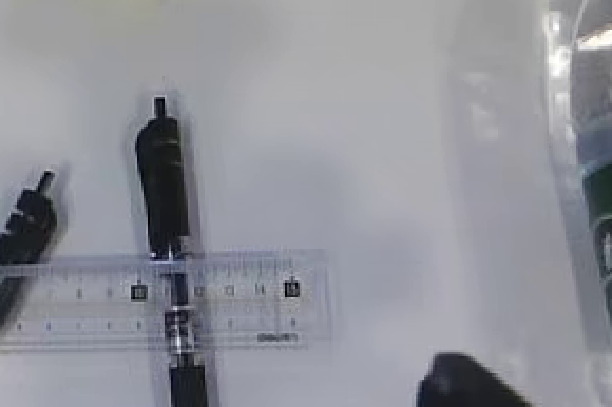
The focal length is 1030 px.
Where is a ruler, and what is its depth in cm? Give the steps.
Position in the image: (260, 300)
Edges: (79, 261), (80, 349)
Size in pixels = sqrt((80 - 79)**2 + (349 - 261)**2) = 88 px
Physical size ~ 3.0 cm
Distance = focal length * physical size / size in pixels = 1030 * 3.0 / 88 = 35.1 cm
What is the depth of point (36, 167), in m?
0.37
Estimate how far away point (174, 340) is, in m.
0.34
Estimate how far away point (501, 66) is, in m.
0.35
